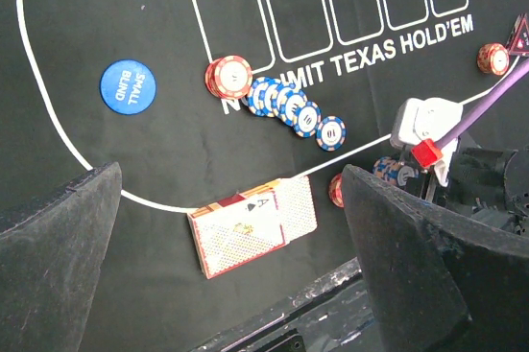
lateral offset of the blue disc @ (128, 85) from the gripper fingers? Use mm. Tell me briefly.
From here, 95 millimetres to the left.
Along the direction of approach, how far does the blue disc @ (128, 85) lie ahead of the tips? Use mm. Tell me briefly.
Still 164 millimetres.
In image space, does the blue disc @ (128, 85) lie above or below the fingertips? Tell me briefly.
In the 2D image, the blue disc @ (128, 85) is above the fingertips.
